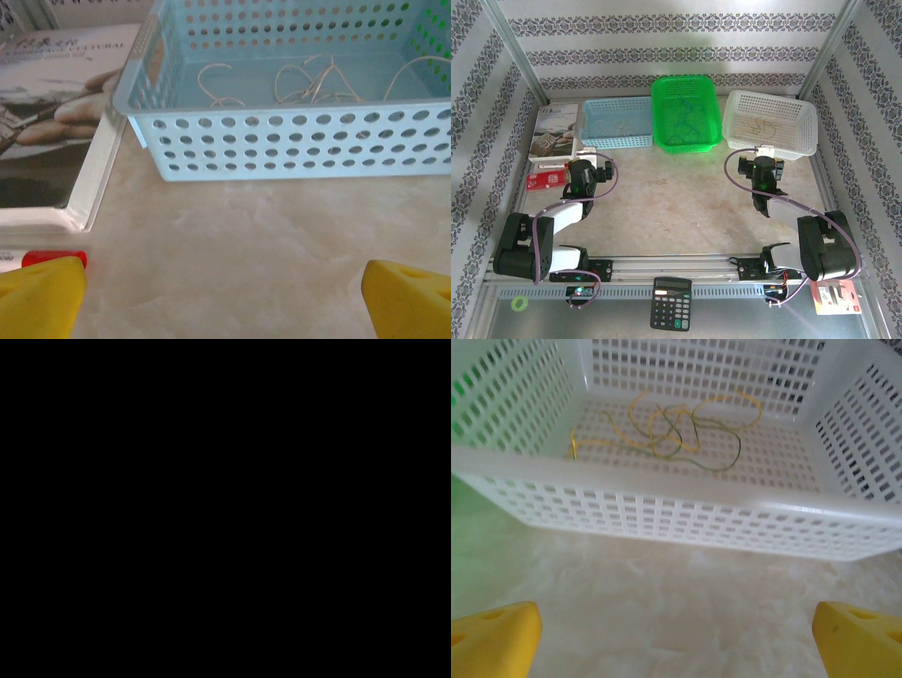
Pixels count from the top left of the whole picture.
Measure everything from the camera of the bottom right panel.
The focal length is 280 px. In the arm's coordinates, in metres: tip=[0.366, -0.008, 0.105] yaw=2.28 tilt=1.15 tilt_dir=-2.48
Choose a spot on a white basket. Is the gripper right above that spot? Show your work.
White basket: pixel (662, 491)
Going straight down, the gripper lands at: (660, 671)
Gap right in the image: about -0.007 m
Gap up in the image: about 0.048 m
Image right, in the arm's axes = (cos(yaw), sin(yaw)) = (cos(2.28), sin(2.28)) = (-0.651, 0.759)
Image up, in the arm's axes = (-sin(yaw), cos(yaw)) = (-0.759, -0.651)
Move = gap right * image right + gap up * image up = -0.007 * (-0.651, 0.759) + 0.048 * (-0.759, -0.651) = (-0.032, -0.037) m
Goal = tip + move = (0.366, -0.008) + (-0.032, -0.037) = (0.334, -0.045) m
Length of the move = sqrt((-0.032)^2 + (-0.037)^2) = 0.049 m
Lined up (within 0.02 m)? 0.049 >= 0.02, so no
